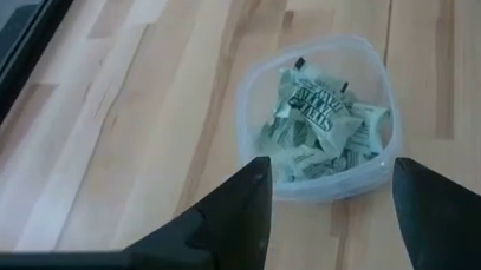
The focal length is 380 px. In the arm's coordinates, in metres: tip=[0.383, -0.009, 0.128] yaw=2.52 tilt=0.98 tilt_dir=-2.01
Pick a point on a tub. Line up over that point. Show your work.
Tub: pixel (319, 122)
Spot straight below the gripper: (377, 266)
Offset right in the picture ≈ -0.017 m
Offset up in the picture ≈ 0.059 m
Picture right, in the arm's axes = (cos(yaw), sin(yaw)) = (cos(2.52), sin(2.52)) = (-0.813, 0.582)
Picture up, in the arm's axes = (-sin(yaw), cos(yaw)) = (-0.582, -0.813)
Move = offset right × picture right + offset up × picture up = -0.017 × (-0.813, 0.582) + 0.059 × (-0.582, -0.813) = (-0.021, -0.058) m
Goal = tip + move = (0.383, -0.009) + (-0.021, -0.058) = (0.362, -0.067) m
Distance to move = √((-0.021)² + (-0.058)²) = 0.062 m
Lined up already (within 0.02 m)? 0.062 ≥ 0.02, so no
